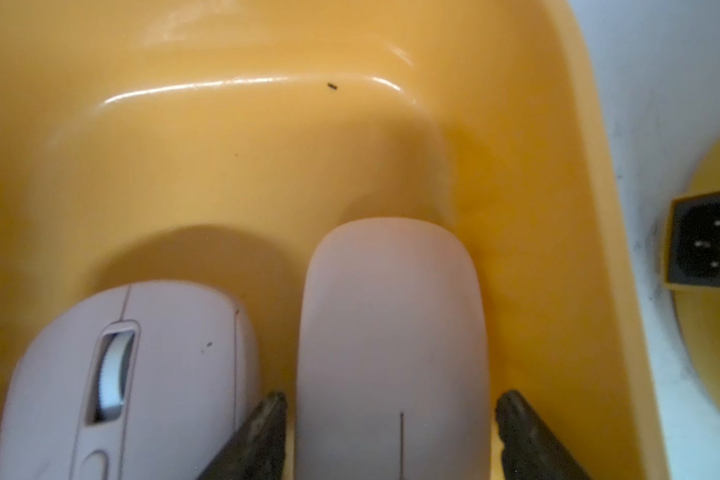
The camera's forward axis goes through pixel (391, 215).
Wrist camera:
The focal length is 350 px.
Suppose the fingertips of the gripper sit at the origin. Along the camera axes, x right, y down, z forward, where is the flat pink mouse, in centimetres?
(-0.2, -2.4, 0.4)
